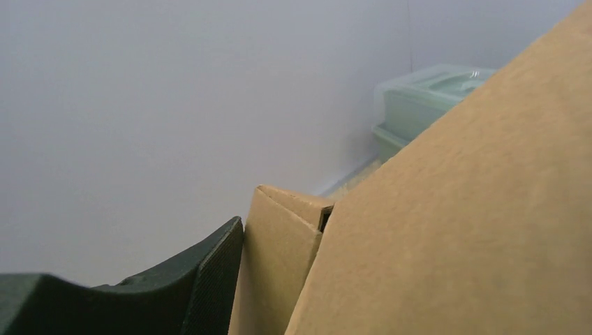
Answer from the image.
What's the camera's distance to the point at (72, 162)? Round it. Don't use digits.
forty centimetres
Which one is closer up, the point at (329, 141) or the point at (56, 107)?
the point at (56, 107)
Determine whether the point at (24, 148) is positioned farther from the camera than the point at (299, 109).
no
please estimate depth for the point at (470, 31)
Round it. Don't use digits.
seventy-one centimetres
